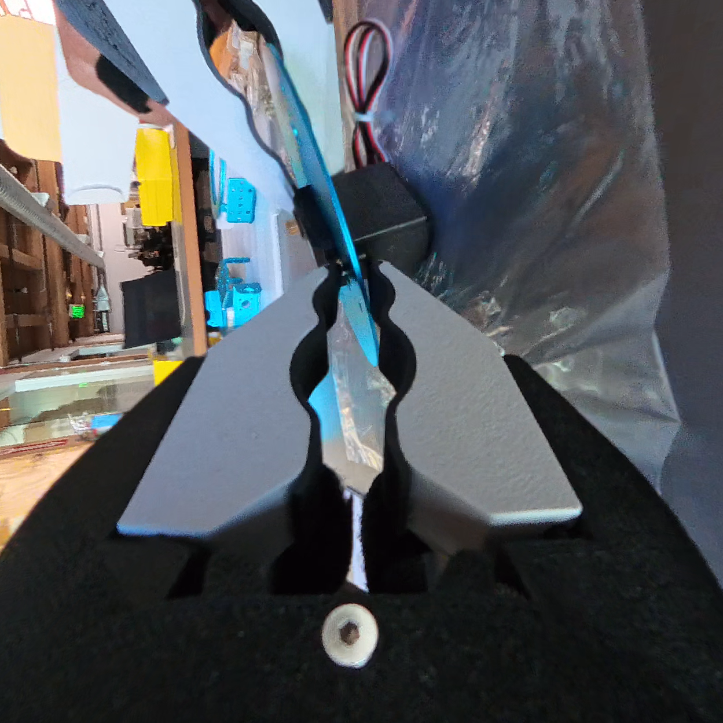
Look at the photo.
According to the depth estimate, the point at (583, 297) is 11.1 cm from the camera.
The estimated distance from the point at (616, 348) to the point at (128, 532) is 10.1 cm.
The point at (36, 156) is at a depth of 106.5 cm.
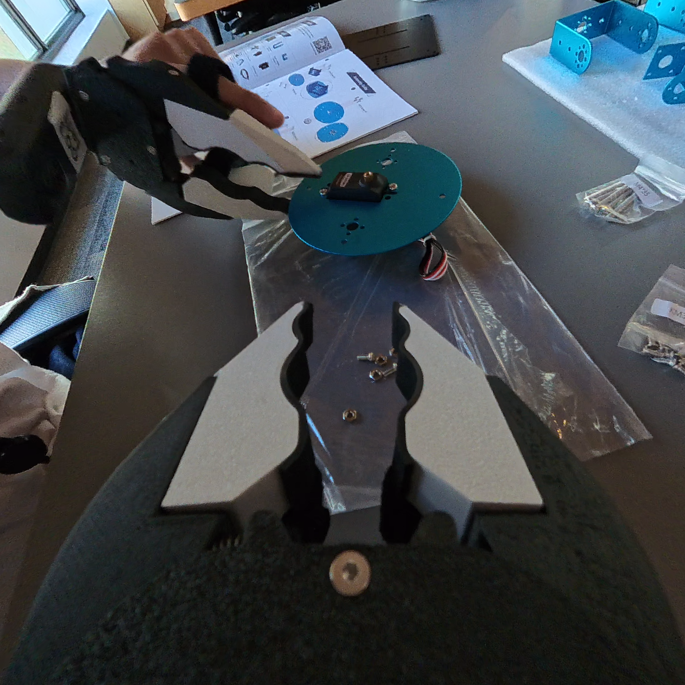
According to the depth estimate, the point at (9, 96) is 19.8 cm from the camera.
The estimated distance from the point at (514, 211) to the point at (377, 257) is 10.3 cm.
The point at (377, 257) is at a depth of 24.3 cm.
